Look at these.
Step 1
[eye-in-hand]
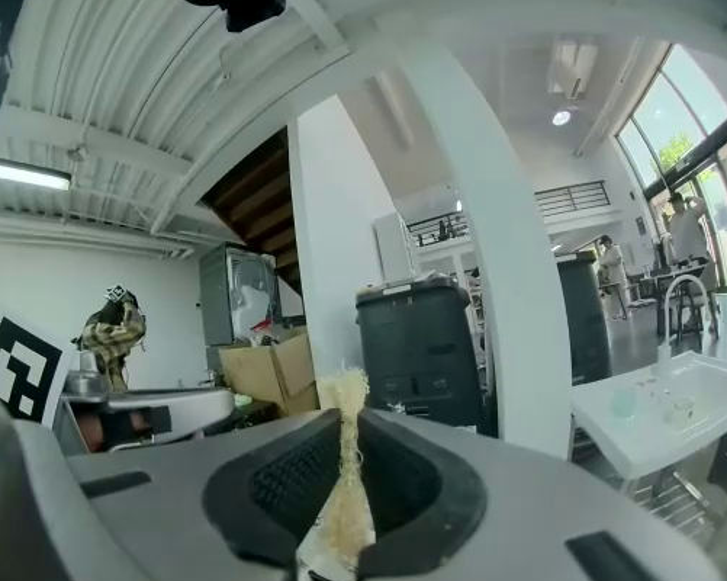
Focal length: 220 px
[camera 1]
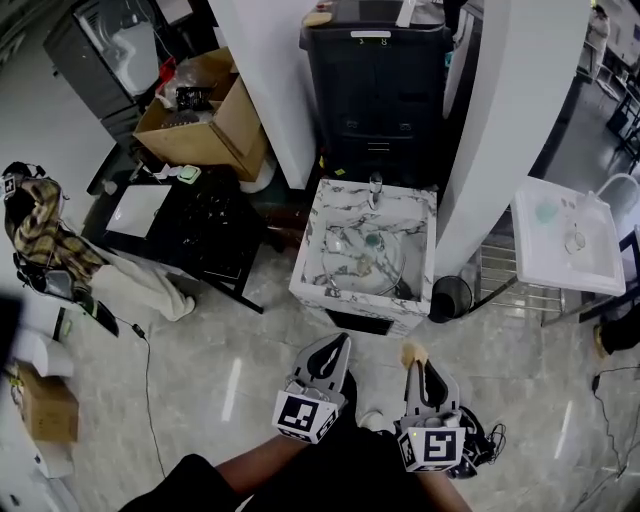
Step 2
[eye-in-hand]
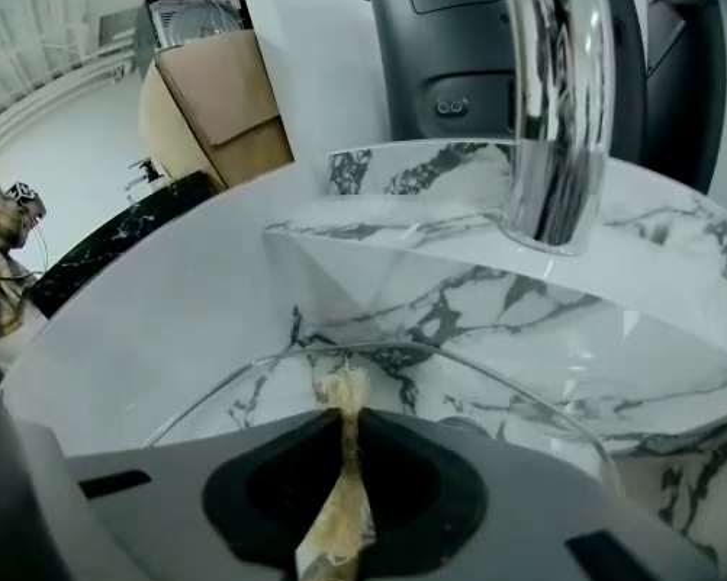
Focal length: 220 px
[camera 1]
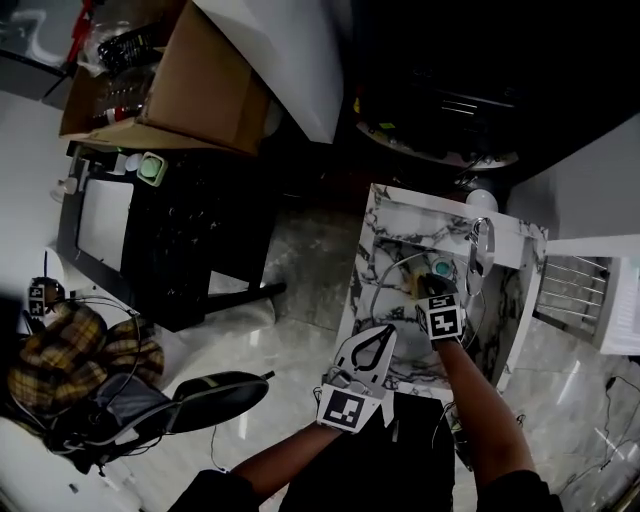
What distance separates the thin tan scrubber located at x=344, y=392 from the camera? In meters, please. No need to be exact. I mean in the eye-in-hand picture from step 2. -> 0.1 metres
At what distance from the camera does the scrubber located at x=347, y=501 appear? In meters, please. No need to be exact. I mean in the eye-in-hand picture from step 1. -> 0.1 metres
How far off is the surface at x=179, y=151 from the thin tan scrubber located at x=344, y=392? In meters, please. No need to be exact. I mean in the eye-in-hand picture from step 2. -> 0.7 metres
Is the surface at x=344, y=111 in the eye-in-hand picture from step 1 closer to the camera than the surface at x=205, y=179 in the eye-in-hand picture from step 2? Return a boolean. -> false
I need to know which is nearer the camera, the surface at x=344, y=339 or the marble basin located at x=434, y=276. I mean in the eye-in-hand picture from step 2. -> the marble basin located at x=434, y=276
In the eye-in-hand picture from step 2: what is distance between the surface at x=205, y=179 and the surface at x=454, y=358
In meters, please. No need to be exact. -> 0.6 metres
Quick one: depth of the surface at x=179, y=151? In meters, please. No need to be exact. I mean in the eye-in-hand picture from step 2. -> 0.4 metres
